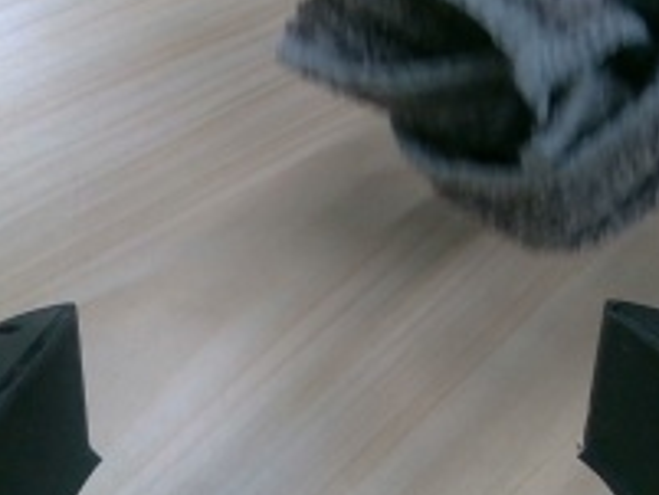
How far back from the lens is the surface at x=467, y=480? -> 15.6 cm.
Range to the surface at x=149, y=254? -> 17.6 cm.
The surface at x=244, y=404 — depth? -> 15.6 cm.
